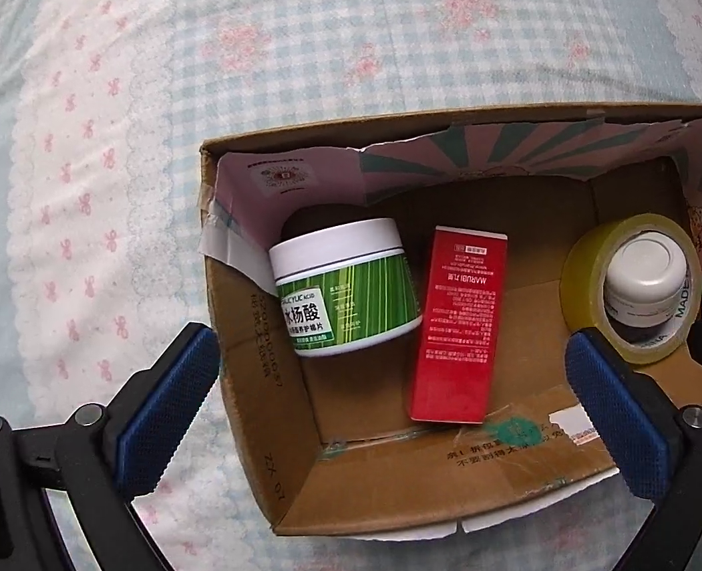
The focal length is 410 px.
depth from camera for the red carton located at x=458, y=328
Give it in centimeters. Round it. That's 21cm.
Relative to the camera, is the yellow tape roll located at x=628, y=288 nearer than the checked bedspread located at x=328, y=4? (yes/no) Yes.
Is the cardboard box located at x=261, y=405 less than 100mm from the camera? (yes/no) No.
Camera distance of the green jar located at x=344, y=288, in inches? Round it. Somewhere near 7in.
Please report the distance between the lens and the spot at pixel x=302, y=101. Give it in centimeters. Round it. 25cm from the camera.
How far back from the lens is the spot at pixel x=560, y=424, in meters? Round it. Roughly 0.19m.
